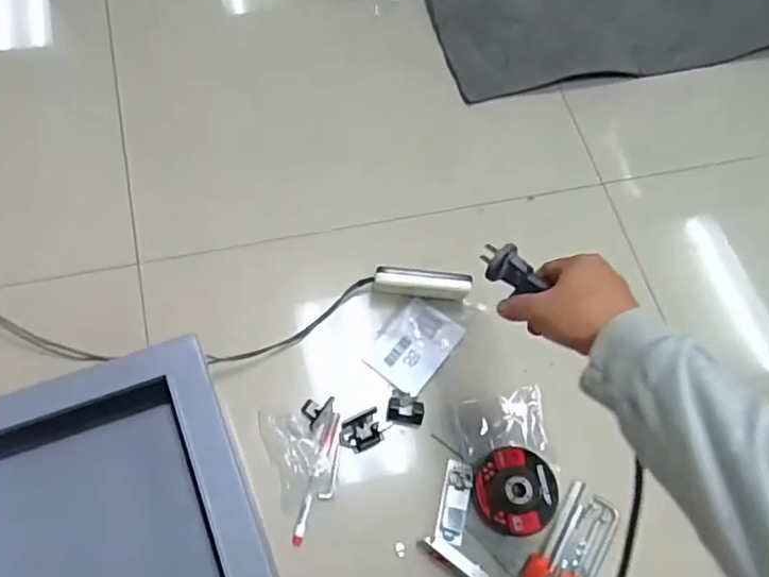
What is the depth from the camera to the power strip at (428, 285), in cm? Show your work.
Edges: (373, 278), (471, 289)
Physical size across the view ≈ 11.3 cm
Size in pixels = √((471 - 373)² + (289 - 278)²) = 99 px
Focal length ≈ 620 px
Distance from the camera = focal length · physical size / size in pixels = 620 · 11.3 / 99 = 70.8 cm
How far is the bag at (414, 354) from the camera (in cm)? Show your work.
Edges: (441, 311), (387, 381)
Physical size across the view ≈ 10.1 cm
Size in pixels = √((441 - 387)² + (381 - 311)²) = 88 px
Distance from the camera = focal length · physical size / size in pixels = 620 · 10.1 / 88 = 71.2 cm
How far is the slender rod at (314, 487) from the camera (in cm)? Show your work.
Edges: (327, 408), (301, 545)
Physical size across the view ≈ 14.5 cm
Size in pixels = √((327 - 301)² + (545 - 408)²) = 139 px
Distance from the camera = focal length · physical size / size in pixels = 620 · 14.5 / 139 = 64.7 cm
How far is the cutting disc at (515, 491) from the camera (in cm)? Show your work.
Edges: (515, 446), (515, 537)
Physical size across the view ≈ 9.5 cm
Size in pixels = 537 - 446 = 91 px
Distance from the camera = focal length · physical size / size in pixels = 620 · 9.5 / 91 = 64.7 cm
